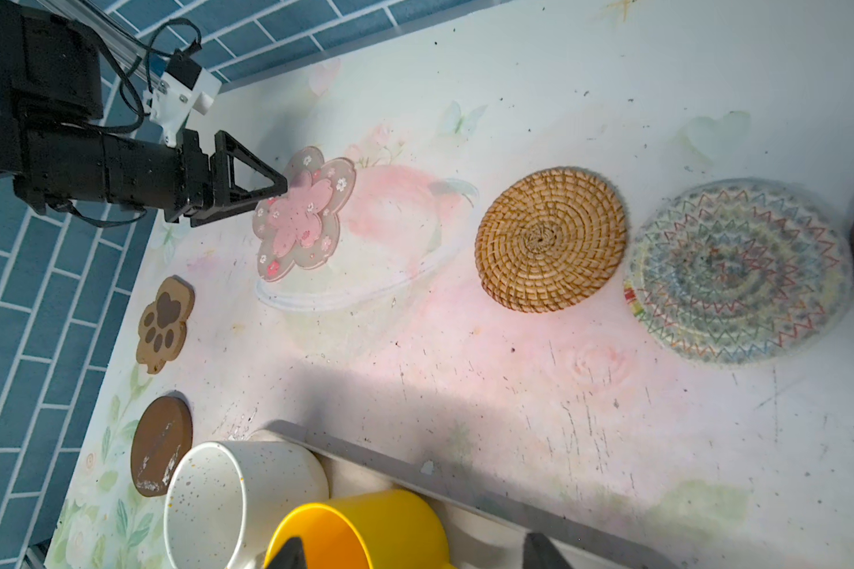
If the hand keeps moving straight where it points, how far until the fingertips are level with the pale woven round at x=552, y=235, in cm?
It's 22.9 centimetres.

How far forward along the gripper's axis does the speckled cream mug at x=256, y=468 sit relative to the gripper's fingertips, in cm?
Approx. 14.2 centimetres.

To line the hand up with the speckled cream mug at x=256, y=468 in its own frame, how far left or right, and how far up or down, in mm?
The gripper should go 107 millimetres to the left and 118 millimetres down.

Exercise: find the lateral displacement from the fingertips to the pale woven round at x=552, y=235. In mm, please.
Around 108 millimetres to the right.

